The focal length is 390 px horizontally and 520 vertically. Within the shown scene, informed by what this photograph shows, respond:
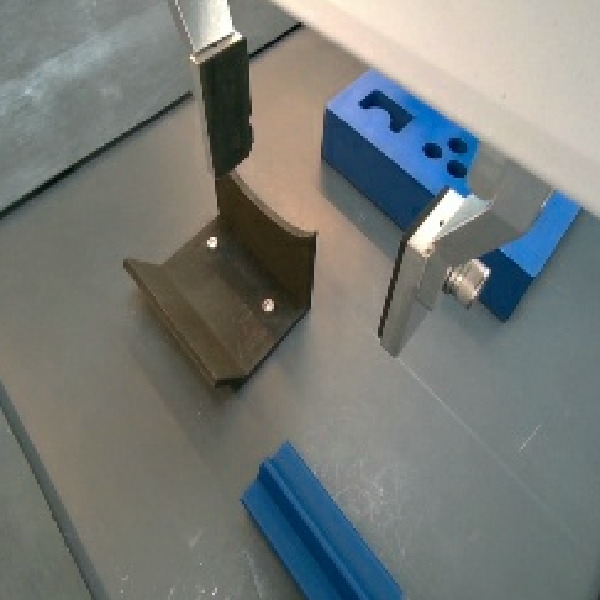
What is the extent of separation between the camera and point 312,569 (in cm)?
23.0

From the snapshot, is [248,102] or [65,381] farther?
[65,381]

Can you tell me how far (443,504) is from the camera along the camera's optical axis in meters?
0.277

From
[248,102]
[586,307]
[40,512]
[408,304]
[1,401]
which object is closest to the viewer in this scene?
[408,304]

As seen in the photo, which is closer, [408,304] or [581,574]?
[408,304]

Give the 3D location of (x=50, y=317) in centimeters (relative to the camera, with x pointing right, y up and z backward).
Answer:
(-22.1, -1.1, -33.1)

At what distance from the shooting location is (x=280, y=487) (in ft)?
0.783

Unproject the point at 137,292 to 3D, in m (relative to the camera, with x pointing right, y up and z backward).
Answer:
(-0.149, 0.005, -0.346)

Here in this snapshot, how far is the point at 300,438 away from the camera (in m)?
0.294

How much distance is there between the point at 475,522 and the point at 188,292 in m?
0.263

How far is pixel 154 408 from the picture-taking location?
0.981ft

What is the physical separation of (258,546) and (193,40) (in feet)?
0.760

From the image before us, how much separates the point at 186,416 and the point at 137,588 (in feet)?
0.303

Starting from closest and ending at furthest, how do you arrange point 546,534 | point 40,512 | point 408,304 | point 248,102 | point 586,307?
point 408,304 < point 248,102 < point 40,512 < point 546,534 < point 586,307

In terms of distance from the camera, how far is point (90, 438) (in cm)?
28.6

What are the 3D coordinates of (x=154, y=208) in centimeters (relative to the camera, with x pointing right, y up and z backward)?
(-15.0, 7.1, -39.2)

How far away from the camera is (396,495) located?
279 mm

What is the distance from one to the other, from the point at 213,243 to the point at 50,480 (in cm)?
19.3

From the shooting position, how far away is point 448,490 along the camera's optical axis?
0.282 metres

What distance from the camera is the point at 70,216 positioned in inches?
15.08

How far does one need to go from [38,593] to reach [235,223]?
252 mm

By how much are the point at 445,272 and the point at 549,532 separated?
24.9cm

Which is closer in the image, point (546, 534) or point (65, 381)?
point (546, 534)
